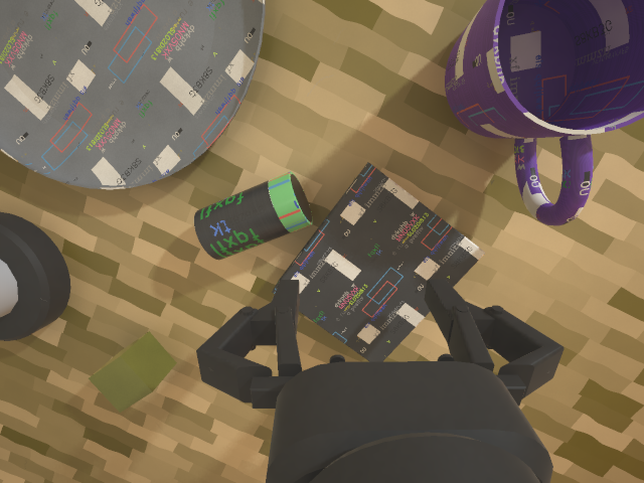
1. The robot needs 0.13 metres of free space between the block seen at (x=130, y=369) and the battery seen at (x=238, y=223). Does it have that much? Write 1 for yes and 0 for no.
0
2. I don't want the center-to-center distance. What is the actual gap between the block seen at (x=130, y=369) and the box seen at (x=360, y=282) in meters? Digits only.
0.11
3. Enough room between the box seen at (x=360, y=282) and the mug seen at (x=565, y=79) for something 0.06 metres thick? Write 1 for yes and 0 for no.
0
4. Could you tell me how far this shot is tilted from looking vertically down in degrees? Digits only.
15
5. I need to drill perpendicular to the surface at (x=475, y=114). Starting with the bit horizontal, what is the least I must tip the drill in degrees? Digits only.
2
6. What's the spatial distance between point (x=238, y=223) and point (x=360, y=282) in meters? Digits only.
0.08
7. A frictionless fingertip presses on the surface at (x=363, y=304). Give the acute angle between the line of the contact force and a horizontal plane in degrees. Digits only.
90
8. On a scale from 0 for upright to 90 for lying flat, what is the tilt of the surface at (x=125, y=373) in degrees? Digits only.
90
